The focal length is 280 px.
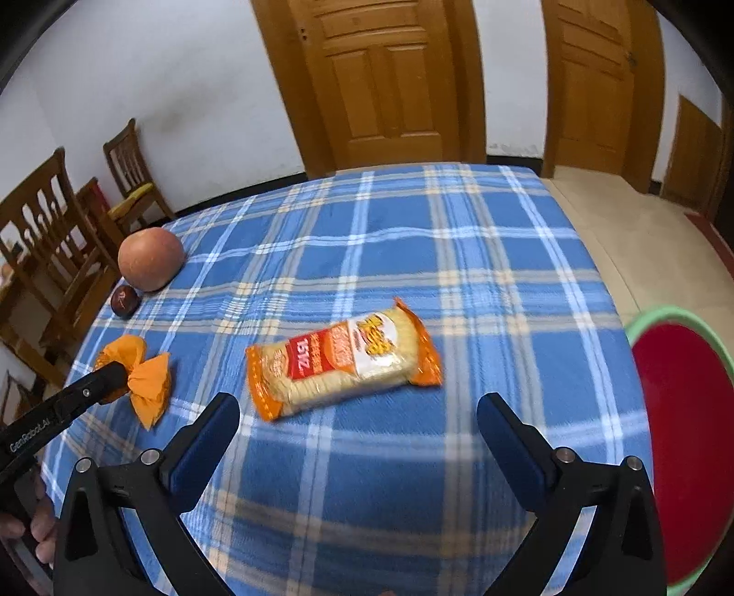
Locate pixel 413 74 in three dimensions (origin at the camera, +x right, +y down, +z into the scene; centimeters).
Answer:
(27.2, -124.9, 106.2)

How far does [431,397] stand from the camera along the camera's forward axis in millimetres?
129

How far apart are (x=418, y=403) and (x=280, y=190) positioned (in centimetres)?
29.1

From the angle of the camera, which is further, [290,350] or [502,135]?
[502,135]

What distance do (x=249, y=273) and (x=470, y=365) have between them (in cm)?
17.8

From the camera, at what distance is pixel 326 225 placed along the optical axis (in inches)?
9.20

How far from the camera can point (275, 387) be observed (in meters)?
0.132

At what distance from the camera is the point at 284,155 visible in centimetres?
131.1

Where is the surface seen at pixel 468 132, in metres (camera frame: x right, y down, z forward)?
(0.549, -0.932, 1.165)

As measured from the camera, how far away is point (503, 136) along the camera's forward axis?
1.101 metres

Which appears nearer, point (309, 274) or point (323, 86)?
point (309, 274)

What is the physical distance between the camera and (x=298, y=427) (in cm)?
13.3

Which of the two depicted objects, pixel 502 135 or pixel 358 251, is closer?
pixel 358 251

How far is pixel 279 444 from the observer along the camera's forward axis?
129 mm

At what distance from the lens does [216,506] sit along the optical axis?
0.110m

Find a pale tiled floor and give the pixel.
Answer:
(642, 239)

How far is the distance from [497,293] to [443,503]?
0.119 metres

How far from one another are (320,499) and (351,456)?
2.6 centimetres
